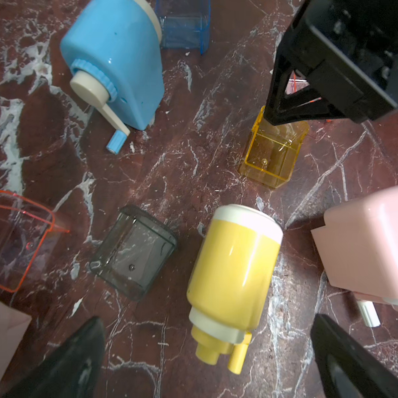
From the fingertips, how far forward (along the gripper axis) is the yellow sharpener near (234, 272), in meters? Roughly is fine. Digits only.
0.03
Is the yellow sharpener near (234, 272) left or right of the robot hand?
right
